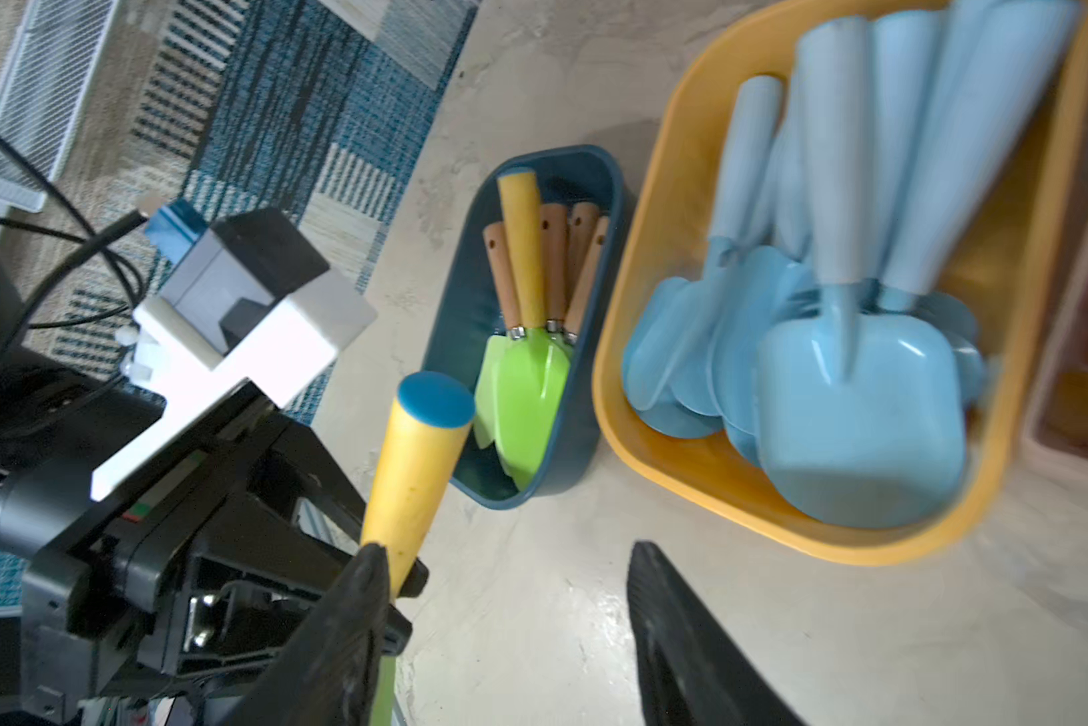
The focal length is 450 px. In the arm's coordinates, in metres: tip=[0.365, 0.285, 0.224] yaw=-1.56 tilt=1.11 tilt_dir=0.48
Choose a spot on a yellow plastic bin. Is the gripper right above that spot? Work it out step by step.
Yellow plastic bin: pixel (1000, 265)
Going straight down, the gripper lands at: (777, 572)
Error right in the image ≈ 0.122 m
Error up in the image ≈ 0.116 m
Image right, in the arm's axes = (cos(yaw), sin(yaw)) = (cos(-1.56), sin(-1.56)) = (0.011, -1.000)
Image up, in the arm's axes = (-sin(yaw), cos(yaw)) = (1.000, 0.011)
Move = error right × image right + error up × image up = 0.122 × (0.011, -1.000) + 0.116 × (1.000, 0.011) = (0.117, -0.121) m
Goal = tip + move = (0.365, 0.285) + (0.117, -0.121) = (0.482, 0.164) m
Distance to move = √(0.117² + (-0.121)²) = 0.168 m
Lined up (within 0.02 m)? 0.168 ≥ 0.02, so no
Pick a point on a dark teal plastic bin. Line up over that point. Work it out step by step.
Dark teal plastic bin: pixel (577, 173)
Going straight down, the gripper lands at: (777, 572)
Error right in the image ≈ -0.067 m
Error up in the image ≈ 0.257 m
Image right, in the arm's axes = (cos(yaw), sin(yaw)) = (cos(-1.56), sin(-1.56)) = (0.011, -1.000)
Image up, in the arm's axes = (-sin(yaw), cos(yaw)) = (1.000, 0.011)
Move = error right × image right + error up × image up = -0.067 × (0.011, -1.000) + 0.257 × (1.000, 0.011) = (0.256, 0.070) m
Goal = tip + move = (0.365, 0.285) + (0.256, 0.070) = (0.621, 0.355) m
Distance to move = √(0.256² + 0.070²) = 0.265 m
Lined up to begin with (within 0.02 m)? 0.265 ≥ 0.02, so no
